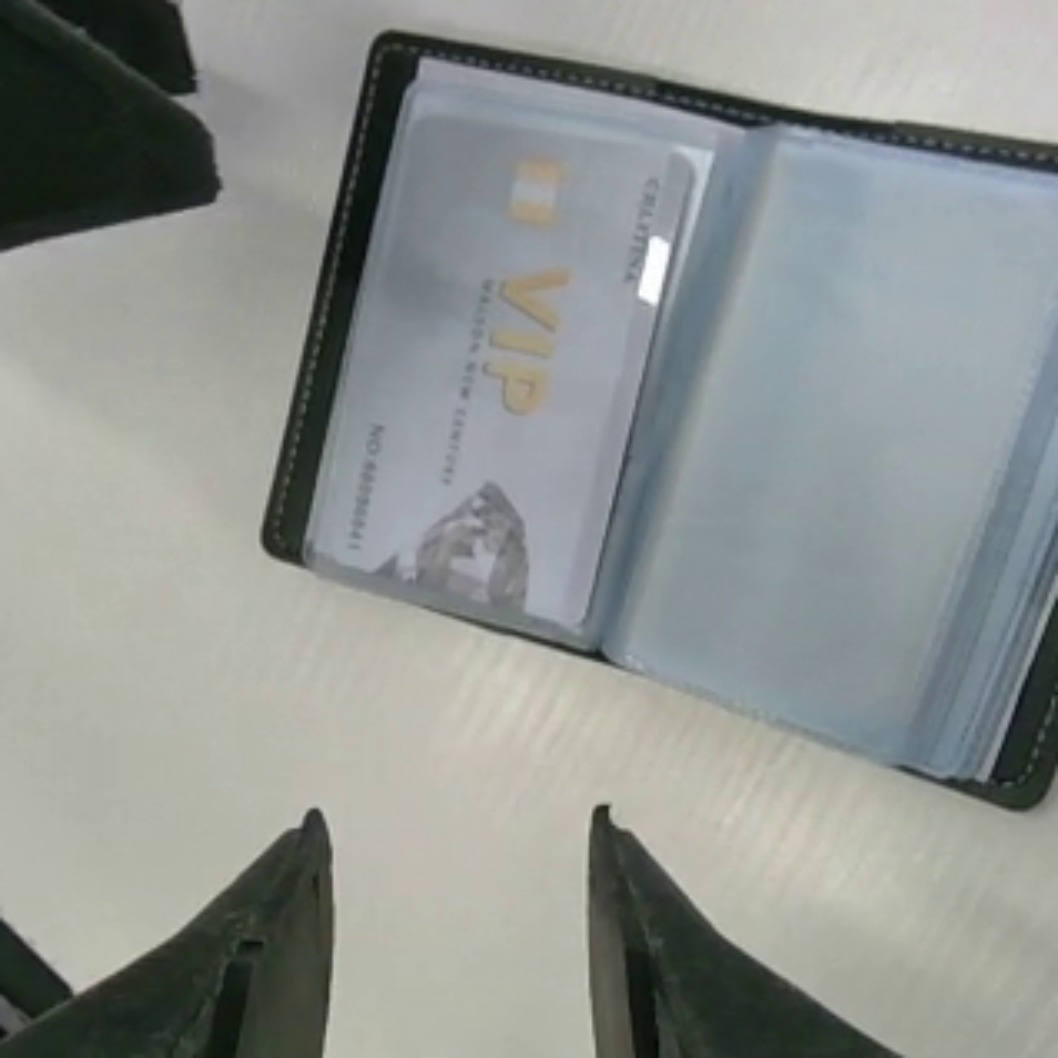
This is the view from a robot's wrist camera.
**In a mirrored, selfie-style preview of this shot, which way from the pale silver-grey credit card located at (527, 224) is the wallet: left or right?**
Left.

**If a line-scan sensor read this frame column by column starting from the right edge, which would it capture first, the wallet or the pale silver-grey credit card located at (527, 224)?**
The wallet.

